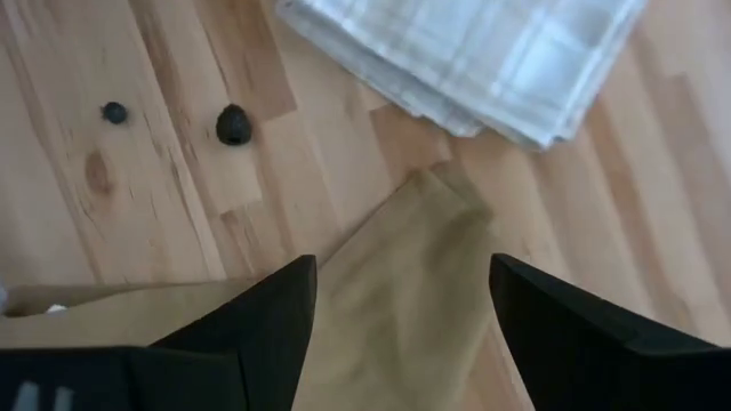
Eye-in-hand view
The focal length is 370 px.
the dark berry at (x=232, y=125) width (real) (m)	0.022
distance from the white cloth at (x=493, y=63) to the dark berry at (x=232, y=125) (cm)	17.0
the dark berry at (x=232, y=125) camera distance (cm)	24.2
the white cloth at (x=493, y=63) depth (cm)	22.7
